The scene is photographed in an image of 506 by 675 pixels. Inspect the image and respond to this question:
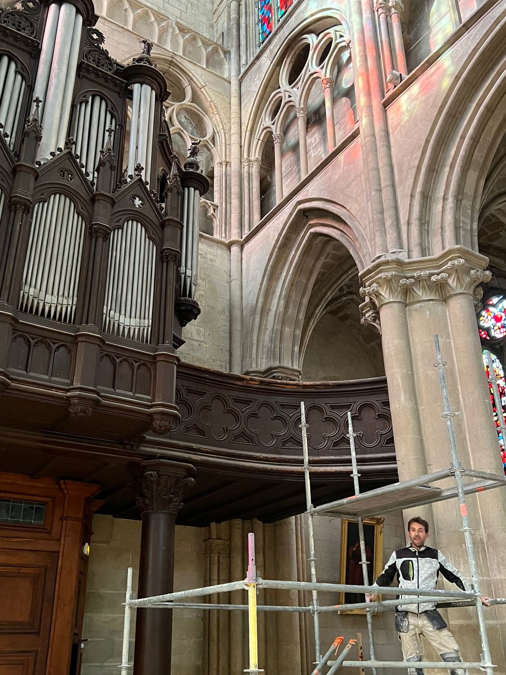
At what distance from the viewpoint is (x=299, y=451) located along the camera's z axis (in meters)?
8.42

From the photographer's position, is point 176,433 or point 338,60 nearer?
point 176,433

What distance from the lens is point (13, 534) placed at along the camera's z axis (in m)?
7.75

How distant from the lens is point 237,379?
27.5 ft

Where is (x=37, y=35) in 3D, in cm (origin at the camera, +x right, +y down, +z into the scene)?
(-290, -405, 874)

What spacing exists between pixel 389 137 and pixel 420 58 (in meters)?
1.88

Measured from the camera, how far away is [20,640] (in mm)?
7370

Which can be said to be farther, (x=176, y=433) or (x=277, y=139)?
(x=277, y=139)

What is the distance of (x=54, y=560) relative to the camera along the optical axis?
7909mm

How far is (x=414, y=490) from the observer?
6.14 m

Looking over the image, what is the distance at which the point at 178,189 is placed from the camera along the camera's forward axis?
838cm

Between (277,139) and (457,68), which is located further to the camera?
(277,139)

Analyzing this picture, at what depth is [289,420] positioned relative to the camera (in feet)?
28.1

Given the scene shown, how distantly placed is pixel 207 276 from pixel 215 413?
5.50 m

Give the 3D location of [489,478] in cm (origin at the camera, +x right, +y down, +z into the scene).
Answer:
(192, 115, 523)

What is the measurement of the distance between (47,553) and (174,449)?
221 centimetres

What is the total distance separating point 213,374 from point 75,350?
2.19 metres

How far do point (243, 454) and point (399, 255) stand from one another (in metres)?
3.33

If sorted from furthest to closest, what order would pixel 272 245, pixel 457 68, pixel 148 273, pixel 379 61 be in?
pixel 272 245 > pixel 379 61 > pixel 457 68 > pixel 148 273

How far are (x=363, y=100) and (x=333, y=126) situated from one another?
1606 mm

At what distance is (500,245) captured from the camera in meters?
13.3

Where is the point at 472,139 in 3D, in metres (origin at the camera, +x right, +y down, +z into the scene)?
(2.89, -2.60, 8.64)

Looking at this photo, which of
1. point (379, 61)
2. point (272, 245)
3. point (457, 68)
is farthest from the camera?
point (272, 245)
